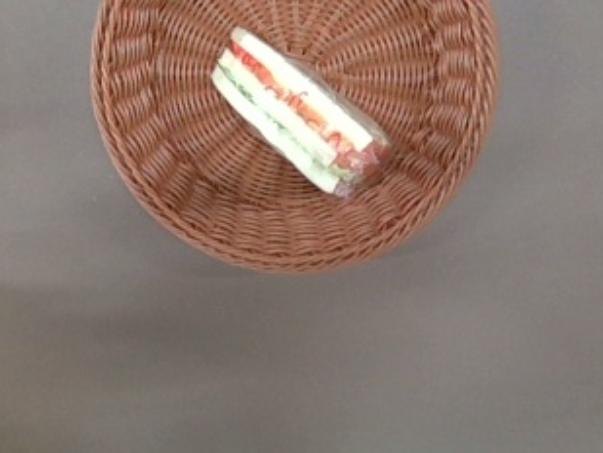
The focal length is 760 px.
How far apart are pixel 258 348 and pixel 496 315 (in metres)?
0.209

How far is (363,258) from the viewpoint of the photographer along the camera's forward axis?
0.582 m

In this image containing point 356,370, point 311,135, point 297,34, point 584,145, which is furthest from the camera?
point 356,370

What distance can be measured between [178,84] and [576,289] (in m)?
0.376

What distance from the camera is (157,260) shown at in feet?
2.101

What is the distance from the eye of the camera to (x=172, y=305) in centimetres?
65.3

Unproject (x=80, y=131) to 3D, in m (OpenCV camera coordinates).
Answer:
(-0.179, -0.076, 0.608)

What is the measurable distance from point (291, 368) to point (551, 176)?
27.4 cm

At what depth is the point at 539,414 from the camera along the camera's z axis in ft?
2.261

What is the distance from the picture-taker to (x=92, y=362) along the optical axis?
2.188 feet

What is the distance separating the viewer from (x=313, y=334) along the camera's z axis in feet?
2.175

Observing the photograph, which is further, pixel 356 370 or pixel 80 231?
pixel 356 370

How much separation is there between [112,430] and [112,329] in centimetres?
10.2

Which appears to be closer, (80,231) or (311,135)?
(311,135)

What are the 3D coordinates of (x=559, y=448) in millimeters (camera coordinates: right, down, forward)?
(236, 204, 699)

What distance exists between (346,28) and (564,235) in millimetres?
255

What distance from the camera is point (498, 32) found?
1.942ft

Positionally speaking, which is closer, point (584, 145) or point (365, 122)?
point (365, 122)

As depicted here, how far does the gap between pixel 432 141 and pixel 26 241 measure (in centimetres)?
34.5

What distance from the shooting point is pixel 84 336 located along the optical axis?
66.0 centimetres

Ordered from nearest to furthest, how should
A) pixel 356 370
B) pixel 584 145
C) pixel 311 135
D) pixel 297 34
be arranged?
1. pixel 311 135
2. pixel 297 34
3. pixel 584 145
4. pixel 356 370

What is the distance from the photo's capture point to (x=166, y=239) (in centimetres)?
63.5

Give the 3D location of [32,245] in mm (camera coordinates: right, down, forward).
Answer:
(-229, 16, 635)
